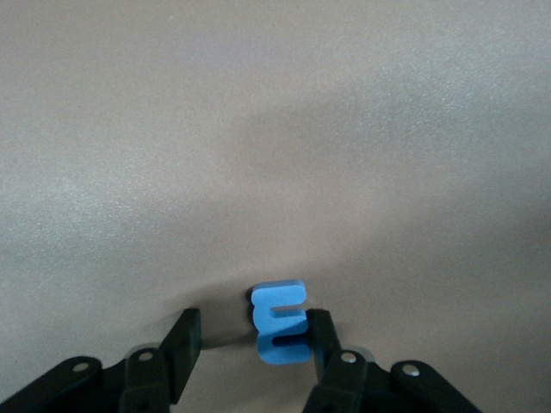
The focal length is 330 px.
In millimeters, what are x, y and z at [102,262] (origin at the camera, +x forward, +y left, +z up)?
(150, 79, -24)

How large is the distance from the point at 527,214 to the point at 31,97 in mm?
226

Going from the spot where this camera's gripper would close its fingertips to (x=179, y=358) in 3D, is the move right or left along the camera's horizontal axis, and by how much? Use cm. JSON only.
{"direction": "left", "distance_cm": 2.7}

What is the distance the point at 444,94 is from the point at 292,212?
8.4 cm

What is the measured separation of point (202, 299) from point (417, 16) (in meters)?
0.156

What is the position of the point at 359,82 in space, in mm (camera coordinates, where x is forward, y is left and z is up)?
(143, -35, 55)

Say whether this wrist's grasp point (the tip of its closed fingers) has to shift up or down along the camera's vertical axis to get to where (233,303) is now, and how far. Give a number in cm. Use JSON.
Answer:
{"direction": "up", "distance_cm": 1.9}

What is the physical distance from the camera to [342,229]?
15.1 cm

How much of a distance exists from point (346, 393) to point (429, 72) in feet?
0.428

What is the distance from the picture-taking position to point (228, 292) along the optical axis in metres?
0.153

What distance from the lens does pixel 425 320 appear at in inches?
6.18

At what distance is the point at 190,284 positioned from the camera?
152 mm

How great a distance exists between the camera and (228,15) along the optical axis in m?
0.139

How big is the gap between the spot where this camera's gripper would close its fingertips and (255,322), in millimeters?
21

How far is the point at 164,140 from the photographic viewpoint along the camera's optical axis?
5.69 inches

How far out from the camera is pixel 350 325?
6.16 inches

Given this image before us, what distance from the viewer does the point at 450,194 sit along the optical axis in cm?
15.0

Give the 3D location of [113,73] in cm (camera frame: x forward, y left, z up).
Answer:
(14.1, 7.0, 5.8)

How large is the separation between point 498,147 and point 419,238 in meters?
0.053

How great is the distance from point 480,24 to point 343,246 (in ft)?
0.368

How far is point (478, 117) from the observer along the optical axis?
14.6 centimetres

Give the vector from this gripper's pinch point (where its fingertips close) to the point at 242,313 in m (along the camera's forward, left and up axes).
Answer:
(-0.010, 0.006, 0.014)
